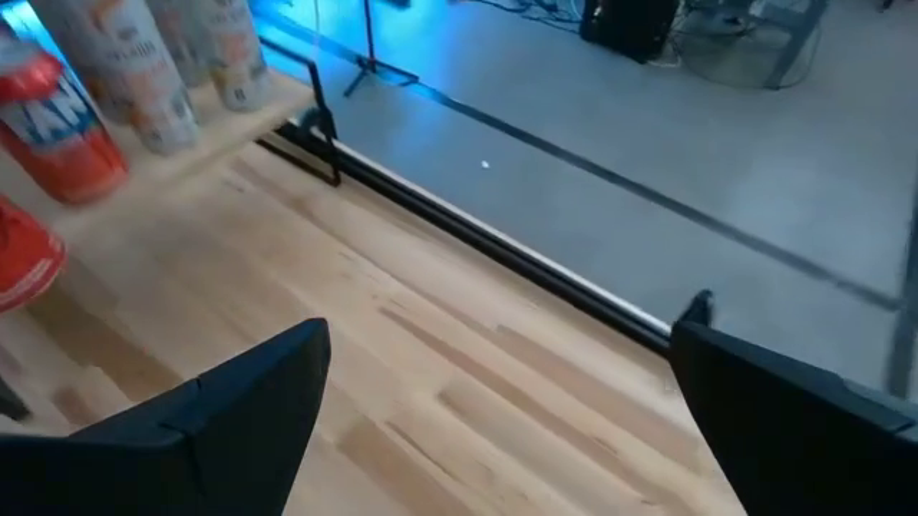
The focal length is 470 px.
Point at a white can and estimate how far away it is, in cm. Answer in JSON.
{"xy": [145, 83], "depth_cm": 39.9}
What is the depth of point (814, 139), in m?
2.282
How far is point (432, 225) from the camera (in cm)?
60.8
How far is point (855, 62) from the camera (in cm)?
280.2
